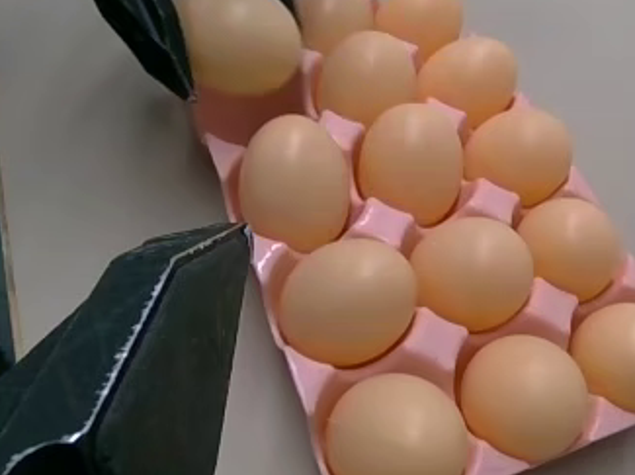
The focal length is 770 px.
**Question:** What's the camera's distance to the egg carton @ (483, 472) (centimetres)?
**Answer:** 22.3 cm

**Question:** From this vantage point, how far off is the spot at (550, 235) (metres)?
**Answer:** 0.267 m

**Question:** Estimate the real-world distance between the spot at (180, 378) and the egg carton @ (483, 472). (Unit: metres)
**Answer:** 0.167 m

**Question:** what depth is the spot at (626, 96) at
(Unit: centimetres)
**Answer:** 39.4 cm

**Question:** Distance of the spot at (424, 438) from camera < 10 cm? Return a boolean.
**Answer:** false

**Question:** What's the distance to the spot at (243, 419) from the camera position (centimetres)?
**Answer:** 25.9 cm

